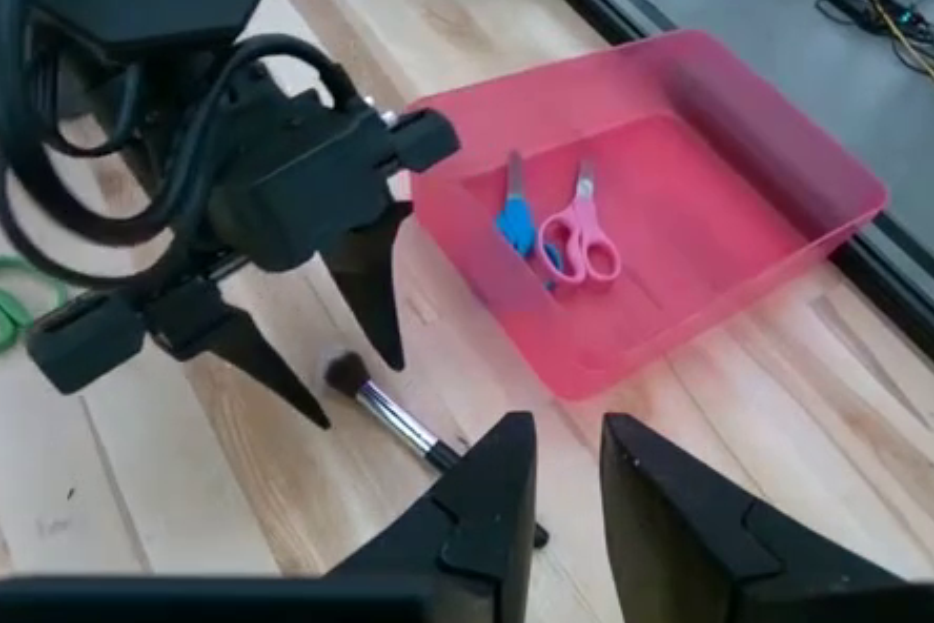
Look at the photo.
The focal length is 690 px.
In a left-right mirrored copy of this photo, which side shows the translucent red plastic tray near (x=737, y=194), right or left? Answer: left
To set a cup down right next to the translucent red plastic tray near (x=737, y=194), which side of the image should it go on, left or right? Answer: right
